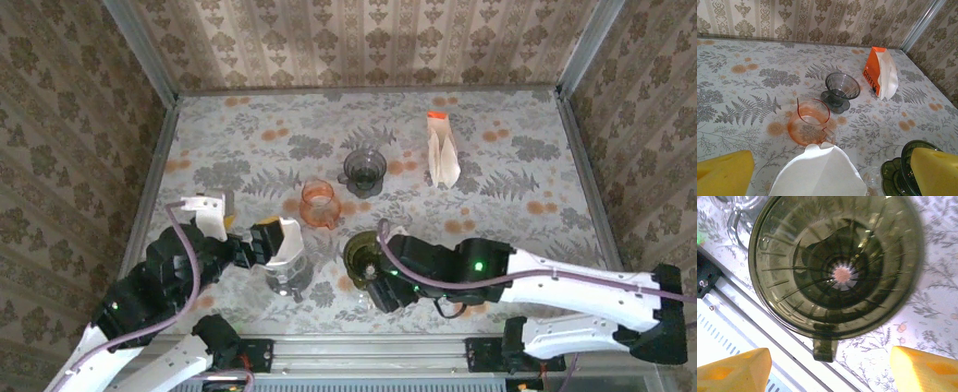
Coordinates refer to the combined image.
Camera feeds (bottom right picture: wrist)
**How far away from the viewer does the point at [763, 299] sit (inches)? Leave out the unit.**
3.8

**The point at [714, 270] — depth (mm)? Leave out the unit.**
298

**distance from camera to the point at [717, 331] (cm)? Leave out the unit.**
30.0

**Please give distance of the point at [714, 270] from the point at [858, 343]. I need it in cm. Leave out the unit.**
29.3

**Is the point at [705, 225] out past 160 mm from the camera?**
yes

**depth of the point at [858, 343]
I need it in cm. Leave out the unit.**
25.3

